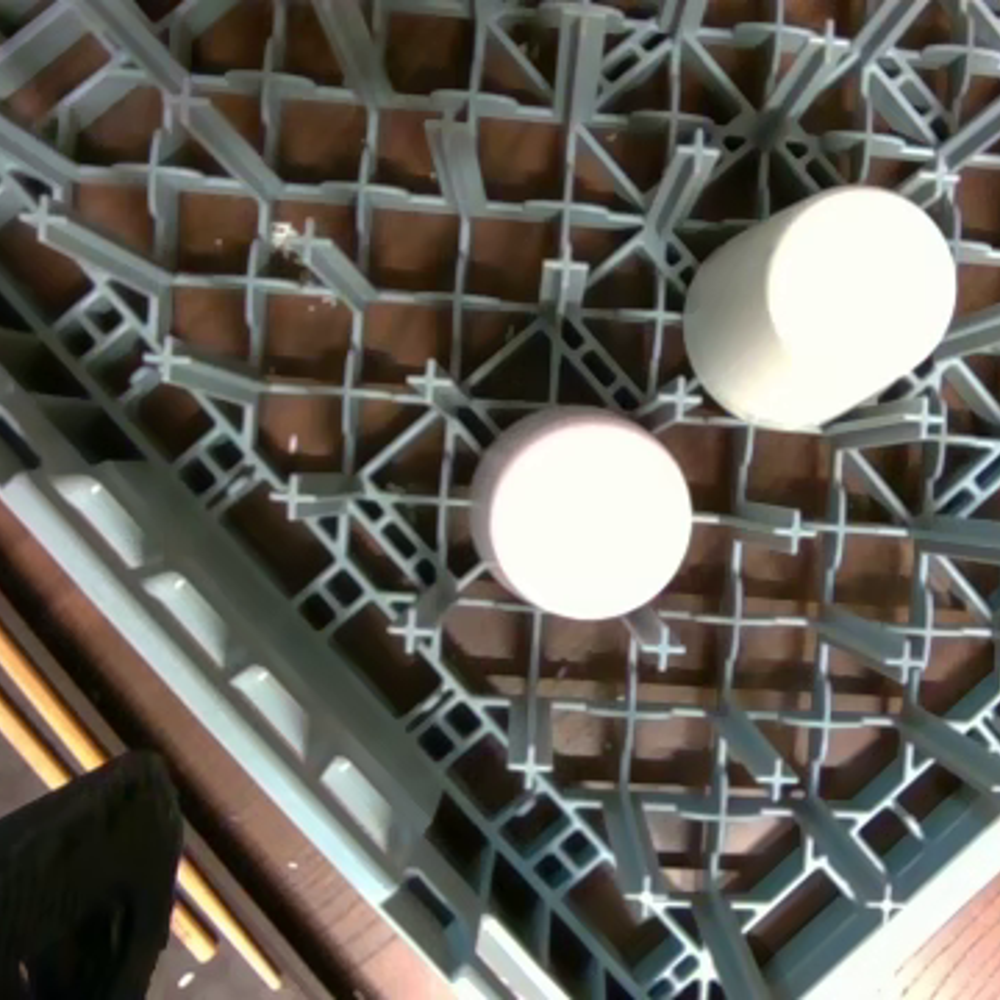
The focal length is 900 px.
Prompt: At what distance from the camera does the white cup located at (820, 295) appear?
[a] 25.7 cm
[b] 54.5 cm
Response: [a]

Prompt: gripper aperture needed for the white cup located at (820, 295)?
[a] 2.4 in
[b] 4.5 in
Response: [a]

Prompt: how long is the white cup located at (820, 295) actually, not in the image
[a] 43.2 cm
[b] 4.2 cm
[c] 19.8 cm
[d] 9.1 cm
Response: [d]

